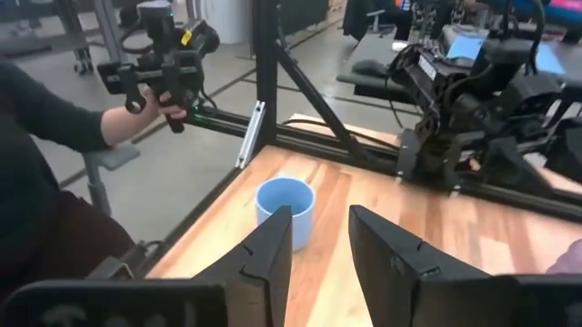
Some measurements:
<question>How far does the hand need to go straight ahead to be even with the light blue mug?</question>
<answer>Looks like 0.324 meters.</answer>
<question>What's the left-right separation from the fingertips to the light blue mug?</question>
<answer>Around 0.024 meters left.</answer>
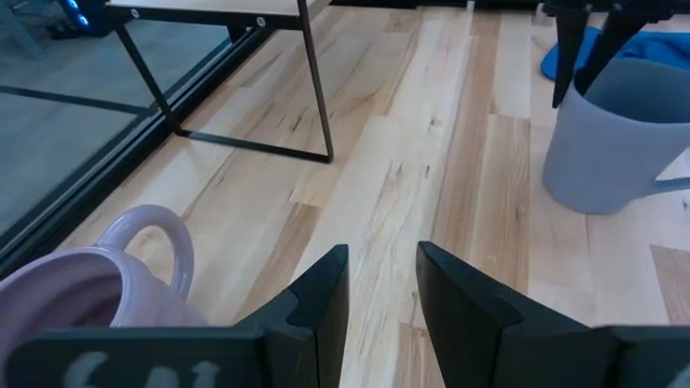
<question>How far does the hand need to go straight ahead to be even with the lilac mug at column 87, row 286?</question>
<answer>Looks like 0.067 meters.</answer>
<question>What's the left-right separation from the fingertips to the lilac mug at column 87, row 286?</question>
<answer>Around 0.155 meters left.</answer>
